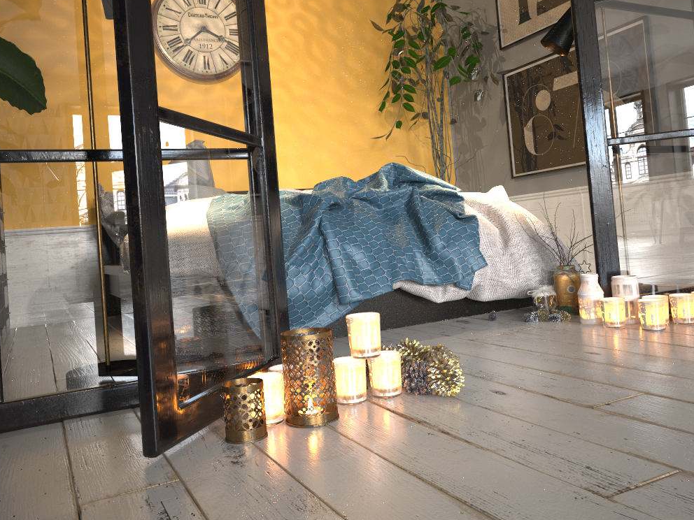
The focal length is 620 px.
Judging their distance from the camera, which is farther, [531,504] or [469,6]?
[469,6]

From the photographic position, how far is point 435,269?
96.6 inches

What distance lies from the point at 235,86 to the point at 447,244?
1.20 m

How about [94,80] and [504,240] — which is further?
[504,240]

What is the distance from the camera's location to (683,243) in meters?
2.24

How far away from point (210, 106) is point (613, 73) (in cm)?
161

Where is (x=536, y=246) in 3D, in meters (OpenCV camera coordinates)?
(0.82, -0.06, 2.67)

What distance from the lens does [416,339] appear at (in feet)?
7.33

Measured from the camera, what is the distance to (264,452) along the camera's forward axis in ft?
3.82

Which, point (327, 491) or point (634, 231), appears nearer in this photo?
point (327, 491)

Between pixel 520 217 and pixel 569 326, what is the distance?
0.66 m

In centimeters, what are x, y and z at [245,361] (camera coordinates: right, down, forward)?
(-24, 24, 152)

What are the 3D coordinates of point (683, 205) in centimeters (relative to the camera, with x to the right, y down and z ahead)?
(122, -20, 223)

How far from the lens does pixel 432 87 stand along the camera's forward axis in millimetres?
4619

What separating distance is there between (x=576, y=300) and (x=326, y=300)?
101 cm

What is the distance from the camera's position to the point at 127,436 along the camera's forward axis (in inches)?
52.3

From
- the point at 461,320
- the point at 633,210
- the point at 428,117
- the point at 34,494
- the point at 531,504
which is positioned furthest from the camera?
the point at 428,117

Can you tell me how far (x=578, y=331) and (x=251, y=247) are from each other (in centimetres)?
120

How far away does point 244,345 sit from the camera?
4.97ft

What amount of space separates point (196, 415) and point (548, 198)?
11.9 ft

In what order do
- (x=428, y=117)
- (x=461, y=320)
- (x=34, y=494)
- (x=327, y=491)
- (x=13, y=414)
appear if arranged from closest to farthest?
(x=327, y=491) < (x=34, y=494) < (x=13, y=414) < (x=461, y=320) < (x=428, y=117)

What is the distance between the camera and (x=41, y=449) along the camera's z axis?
1.30 m

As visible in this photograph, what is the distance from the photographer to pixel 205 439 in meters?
1.27
